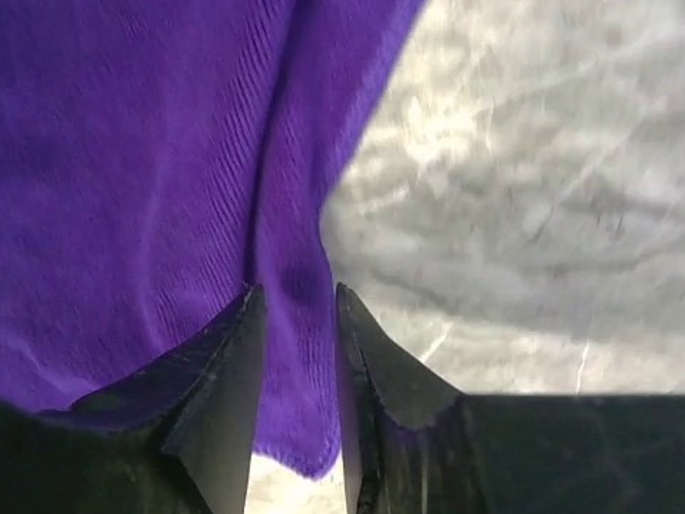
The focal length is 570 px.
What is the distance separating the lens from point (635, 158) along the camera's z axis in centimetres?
14.6

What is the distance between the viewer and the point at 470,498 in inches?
1.34

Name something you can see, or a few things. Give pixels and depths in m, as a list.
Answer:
- towel (63, 104): 0.156 m

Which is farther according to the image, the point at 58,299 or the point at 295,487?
the point at 295,487

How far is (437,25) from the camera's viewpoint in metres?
0.137

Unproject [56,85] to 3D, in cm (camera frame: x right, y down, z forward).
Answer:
(-8.1, -4.9, 15.4)

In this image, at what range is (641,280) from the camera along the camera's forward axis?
6.37 inches

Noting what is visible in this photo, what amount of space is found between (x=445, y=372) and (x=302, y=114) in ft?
0.313

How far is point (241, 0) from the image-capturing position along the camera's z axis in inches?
5.28

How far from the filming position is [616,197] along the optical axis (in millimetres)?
151

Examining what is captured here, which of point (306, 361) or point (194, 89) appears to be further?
point (306, 361)

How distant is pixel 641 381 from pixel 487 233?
7.0cm

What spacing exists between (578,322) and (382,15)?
4.13 inches

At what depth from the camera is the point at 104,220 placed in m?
0.173

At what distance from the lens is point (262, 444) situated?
20.8 centimetres

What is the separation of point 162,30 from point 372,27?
0.179 feet

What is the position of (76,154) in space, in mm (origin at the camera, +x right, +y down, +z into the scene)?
(-79, -31, 163)

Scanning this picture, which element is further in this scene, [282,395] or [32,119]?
[282,395]
